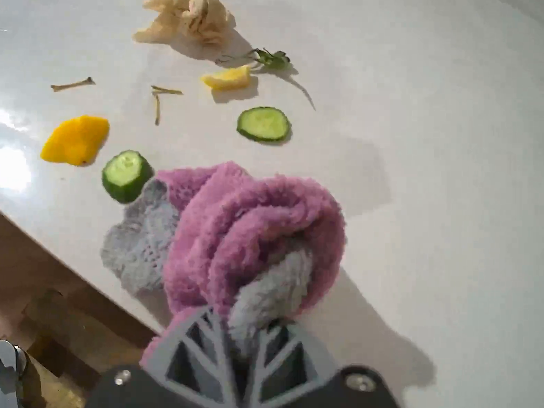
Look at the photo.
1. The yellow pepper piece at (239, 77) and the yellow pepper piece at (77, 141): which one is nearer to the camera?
The yellow pepper piece at (77, 141).
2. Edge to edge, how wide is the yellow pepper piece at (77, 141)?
29 millimetres.
